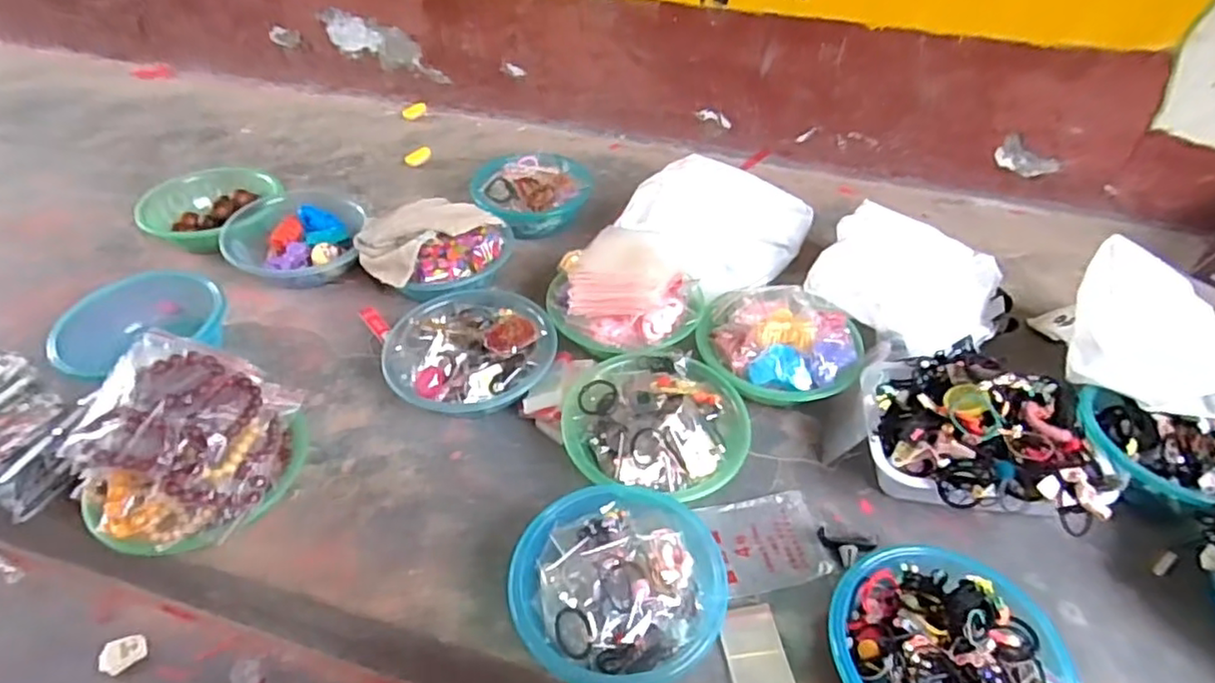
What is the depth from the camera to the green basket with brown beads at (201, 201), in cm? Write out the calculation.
Opposite edges: (140, 197), (279, 196)
Physical size parallel to the image plane ≈ 25.7 cm
Size in the image = √((279 - 140)² + (197 - 196)²) = 139 px
Focal length ≈ 660 px
Depth = focal length × physical size / size in the image = 660 × 25.7 / 139 = 122.0 cm
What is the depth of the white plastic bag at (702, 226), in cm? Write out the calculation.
Opposite edges: (652, 174), (780, 274)
Physical size parallel to the image plane ≈ 29.6 cm
Size in the image = √((780 - 652)² + (274 - 174)²) = 162 px
Depth = focal length × physical size / size in the image = 660 × 29.6 / 162 = 120.6 cm
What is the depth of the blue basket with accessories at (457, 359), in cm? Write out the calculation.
Opposite edges: (380, 355), (557, 354)
Physical size parallel to the image plane ≈ 25.8 cm
Size in the image = √((557 - 380)² + (355 - 354)²) = 177 px
Depth = focal length × physical size / size in the image = 660 × 25.8 / 177 = 96.2 cm
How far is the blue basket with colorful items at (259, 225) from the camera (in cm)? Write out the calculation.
Opposite edges: (222, 227), (362, 227)
Physical size parallel to the image plane ≈ 24.4 cm
Size in the image = 362 - 222 = 140 px
Depth = focal length × physical size / size in the image = 660 × 24.4 / 140 = 115.0 cm
